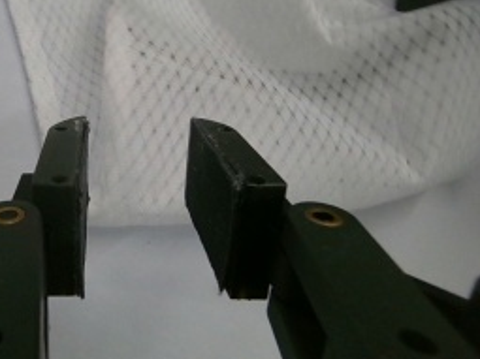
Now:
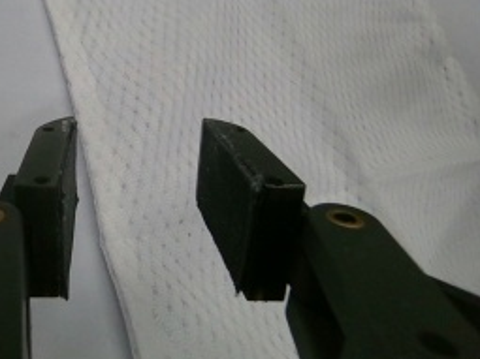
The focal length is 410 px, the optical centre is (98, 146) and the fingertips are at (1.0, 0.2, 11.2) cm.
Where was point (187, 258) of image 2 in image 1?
[163, 255]
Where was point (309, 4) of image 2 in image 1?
[259, 8]
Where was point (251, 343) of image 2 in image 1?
[233, 340]
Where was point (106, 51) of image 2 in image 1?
[64, 53]
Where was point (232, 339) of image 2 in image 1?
[215, 336]
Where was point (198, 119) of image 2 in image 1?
[160, 118]
